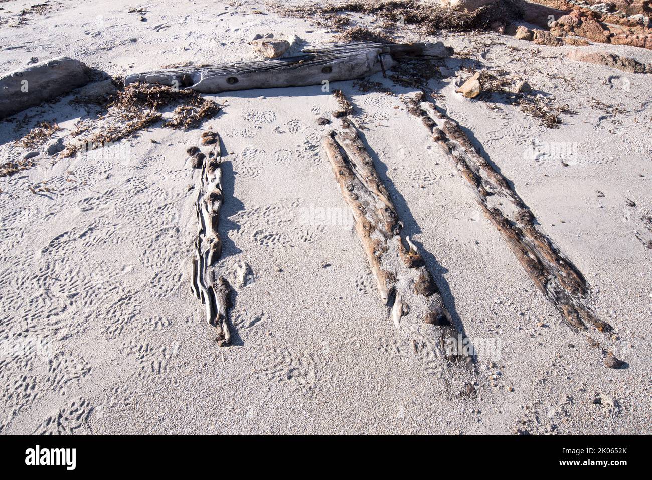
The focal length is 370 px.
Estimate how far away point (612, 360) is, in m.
3.10
